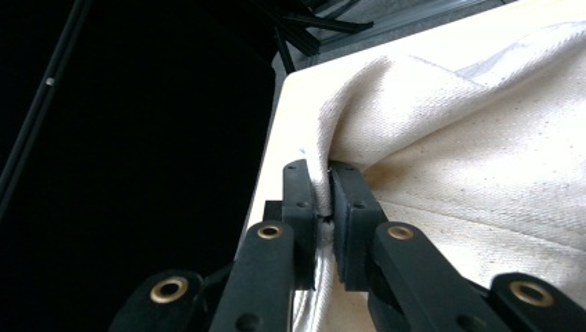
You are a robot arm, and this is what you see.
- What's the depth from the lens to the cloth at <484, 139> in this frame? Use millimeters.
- 147 mm.
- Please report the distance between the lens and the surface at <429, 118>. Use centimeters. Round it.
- The depth is 12 cm.
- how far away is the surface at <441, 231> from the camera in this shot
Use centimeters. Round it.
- It's roughly 16 cm from the lens.
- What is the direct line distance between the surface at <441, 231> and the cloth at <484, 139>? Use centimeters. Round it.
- Looks like 5 cm.
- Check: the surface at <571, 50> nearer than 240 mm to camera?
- Yes.
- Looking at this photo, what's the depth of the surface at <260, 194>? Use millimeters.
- Close to 659 mm.
